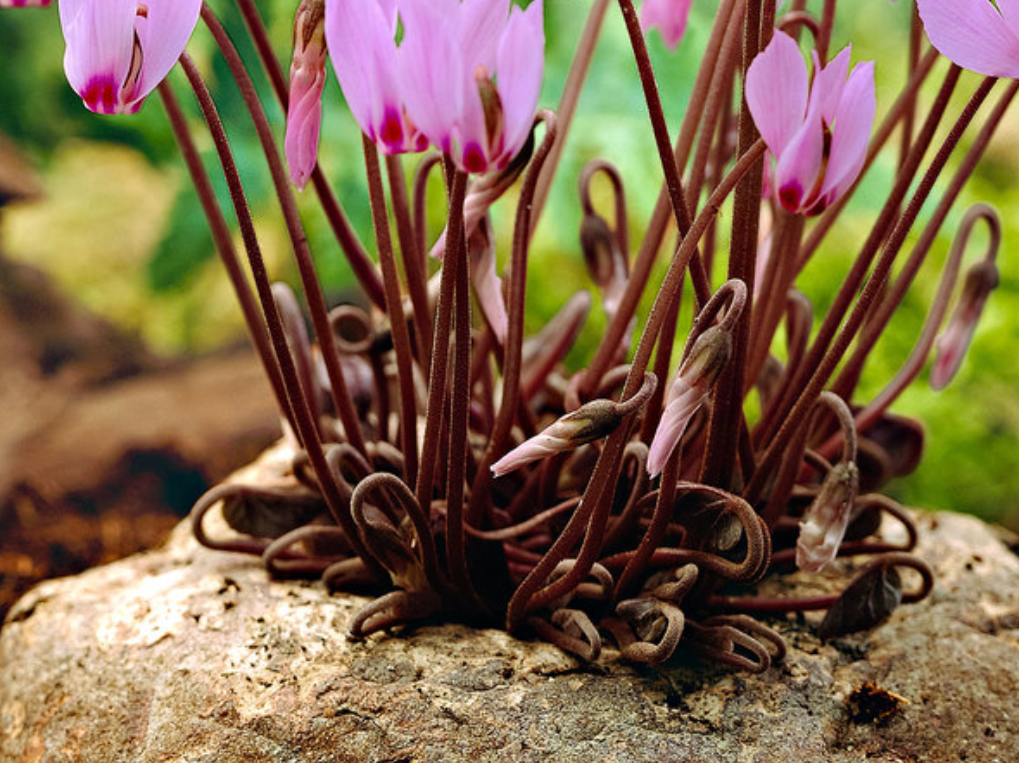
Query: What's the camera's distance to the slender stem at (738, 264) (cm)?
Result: 22.5 centimeters
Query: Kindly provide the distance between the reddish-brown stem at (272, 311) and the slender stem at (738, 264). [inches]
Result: 2.0 inches
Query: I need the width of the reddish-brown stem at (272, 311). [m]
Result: 0.002 meters
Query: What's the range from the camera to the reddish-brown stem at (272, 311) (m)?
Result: 0.226 meters
